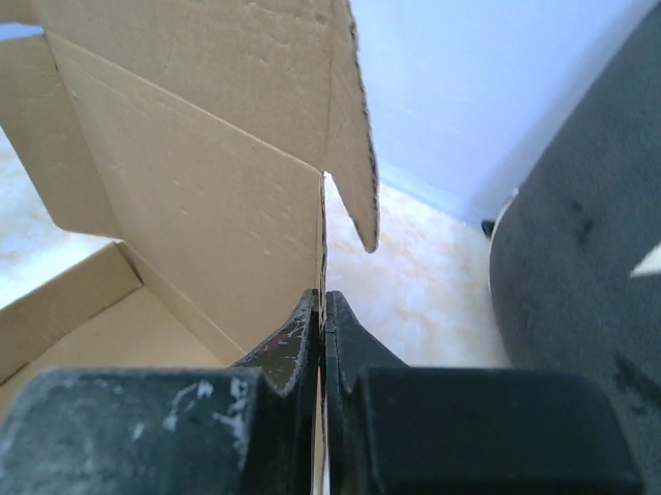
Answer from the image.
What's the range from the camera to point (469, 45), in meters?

Somewhere near 0.399 meters.

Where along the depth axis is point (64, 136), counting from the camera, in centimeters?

About 29.6 centimeters.

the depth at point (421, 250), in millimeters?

The camera is 466 millimeters from point (421, 250).

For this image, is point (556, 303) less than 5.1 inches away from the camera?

no

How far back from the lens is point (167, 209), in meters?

I'd say 0.267 meters.

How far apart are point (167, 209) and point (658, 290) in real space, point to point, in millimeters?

About 285 millimeters, straight-line.

